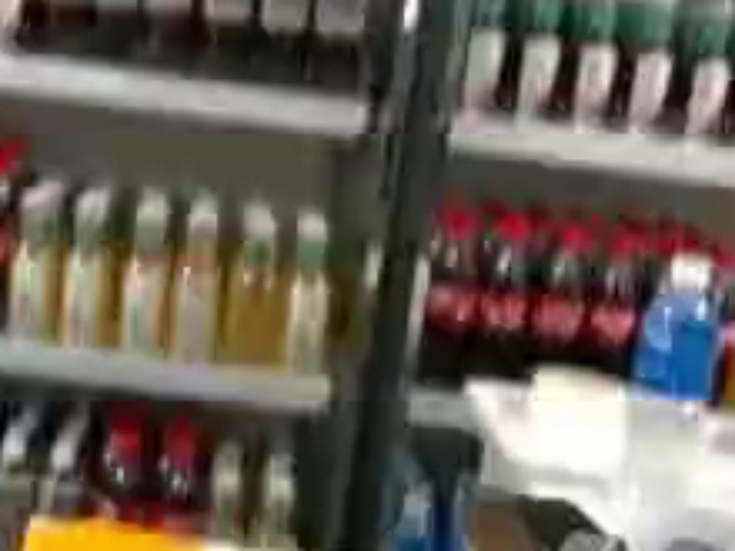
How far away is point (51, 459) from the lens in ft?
4.707

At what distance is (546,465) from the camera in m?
1.043

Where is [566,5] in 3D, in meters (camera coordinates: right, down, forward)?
(0.251, -0.348, 1.472)

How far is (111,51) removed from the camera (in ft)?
4.798

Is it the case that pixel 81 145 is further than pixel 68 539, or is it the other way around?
pixel 81 145

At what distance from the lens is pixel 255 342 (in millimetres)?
1449

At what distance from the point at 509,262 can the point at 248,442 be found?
45.1 cm

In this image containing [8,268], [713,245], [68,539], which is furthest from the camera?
[713,245]

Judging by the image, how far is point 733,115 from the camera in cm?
152.3

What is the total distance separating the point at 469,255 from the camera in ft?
4.843

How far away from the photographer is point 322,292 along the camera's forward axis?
1.447 m

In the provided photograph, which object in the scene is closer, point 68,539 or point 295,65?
point 68,539

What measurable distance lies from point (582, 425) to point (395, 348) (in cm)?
27.2

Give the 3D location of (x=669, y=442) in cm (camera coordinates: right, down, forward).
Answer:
(25.3, 14.3, 97.8)

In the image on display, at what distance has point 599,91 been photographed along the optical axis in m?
1.481

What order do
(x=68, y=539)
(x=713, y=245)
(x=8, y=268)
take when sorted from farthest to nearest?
(x=713, y=245)
(x=8, y=268)
(x=68, y=539)

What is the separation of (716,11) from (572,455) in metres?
0.690

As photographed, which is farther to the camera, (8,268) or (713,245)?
(713,245)

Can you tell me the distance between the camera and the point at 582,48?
4.857 feet

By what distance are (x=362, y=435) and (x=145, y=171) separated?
60.7 centimetres

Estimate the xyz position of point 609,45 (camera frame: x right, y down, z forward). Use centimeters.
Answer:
(30.7, -29.7, 148.0)

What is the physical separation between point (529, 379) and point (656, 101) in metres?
0.397

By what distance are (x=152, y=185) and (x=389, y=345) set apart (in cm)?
56.3
